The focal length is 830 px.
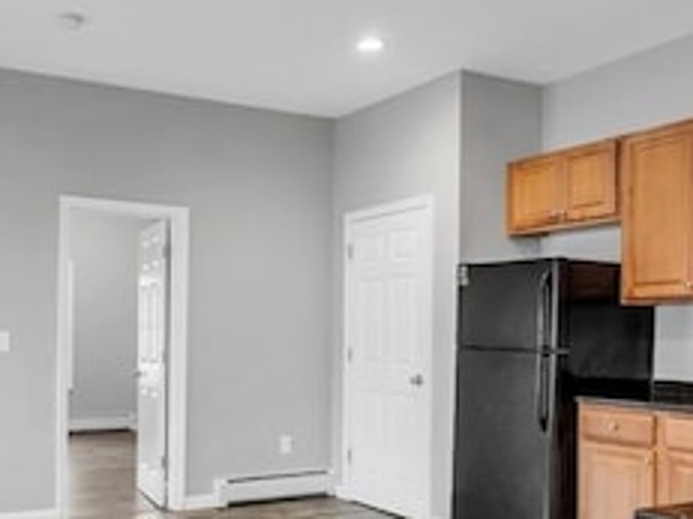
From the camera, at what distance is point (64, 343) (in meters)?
5.11

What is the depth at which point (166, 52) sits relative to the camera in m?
4.94

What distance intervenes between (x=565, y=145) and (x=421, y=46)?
1.22 m

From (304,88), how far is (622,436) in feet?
9.72

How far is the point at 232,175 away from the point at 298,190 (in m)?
0.57

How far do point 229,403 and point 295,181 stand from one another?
1.74 m

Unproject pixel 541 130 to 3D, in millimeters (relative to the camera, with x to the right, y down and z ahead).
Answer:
(1191, -804, 5860)

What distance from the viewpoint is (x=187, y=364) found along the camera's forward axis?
18.6 feet

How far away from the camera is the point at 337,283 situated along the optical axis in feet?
21.0

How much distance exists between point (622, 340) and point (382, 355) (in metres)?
1.56

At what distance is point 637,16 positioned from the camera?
15.7 ft

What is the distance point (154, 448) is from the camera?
19.4 ft

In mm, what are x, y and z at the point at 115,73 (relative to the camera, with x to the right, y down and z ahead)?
(-1512, -1184, 5279)

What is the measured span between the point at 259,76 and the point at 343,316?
6.16ft

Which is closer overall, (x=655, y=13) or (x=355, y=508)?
(x=655, y=13)

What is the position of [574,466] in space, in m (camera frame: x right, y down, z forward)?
(1.19, 1.15, 4.73)

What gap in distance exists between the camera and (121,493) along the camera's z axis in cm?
610

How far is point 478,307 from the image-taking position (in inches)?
203

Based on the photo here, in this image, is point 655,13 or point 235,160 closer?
point 655,13

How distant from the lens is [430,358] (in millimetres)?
5498
